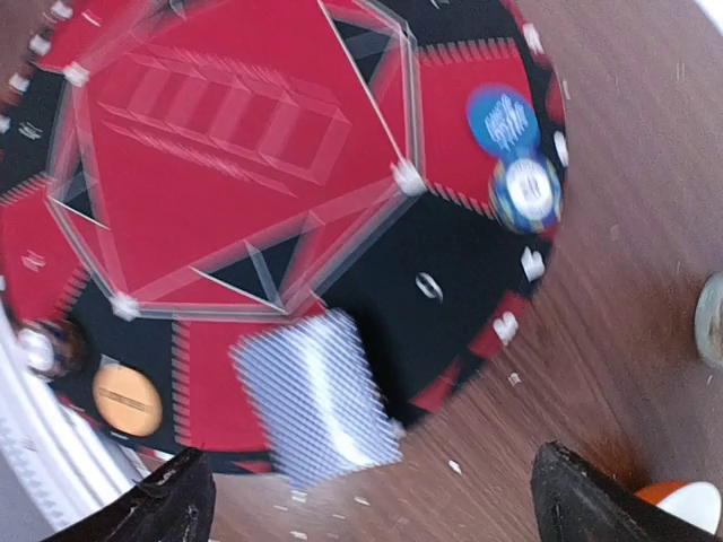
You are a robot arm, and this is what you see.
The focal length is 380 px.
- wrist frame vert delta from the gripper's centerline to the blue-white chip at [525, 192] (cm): 4.9 up
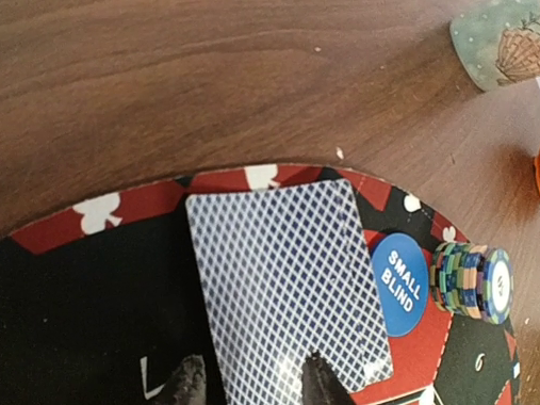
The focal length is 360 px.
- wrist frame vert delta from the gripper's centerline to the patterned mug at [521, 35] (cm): 10.8 up
